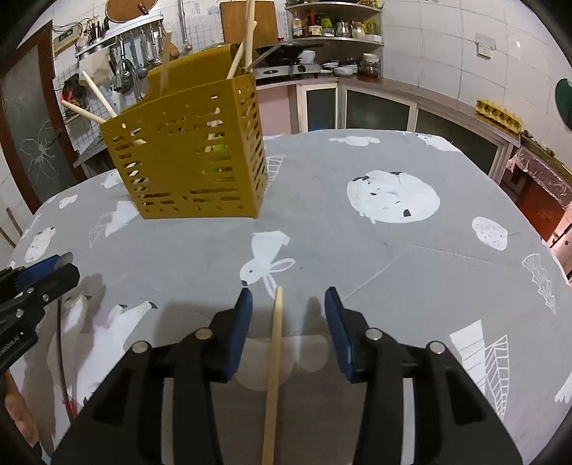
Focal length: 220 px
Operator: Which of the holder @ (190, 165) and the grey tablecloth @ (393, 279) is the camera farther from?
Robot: The holder
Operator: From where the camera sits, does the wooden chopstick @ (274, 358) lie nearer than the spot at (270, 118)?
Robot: Yep
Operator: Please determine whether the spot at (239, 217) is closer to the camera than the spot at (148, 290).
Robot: Nope
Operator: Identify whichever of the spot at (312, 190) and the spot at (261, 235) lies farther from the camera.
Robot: The spot at (312, 190)
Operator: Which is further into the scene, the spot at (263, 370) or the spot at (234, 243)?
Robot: The spot at (234, 243)
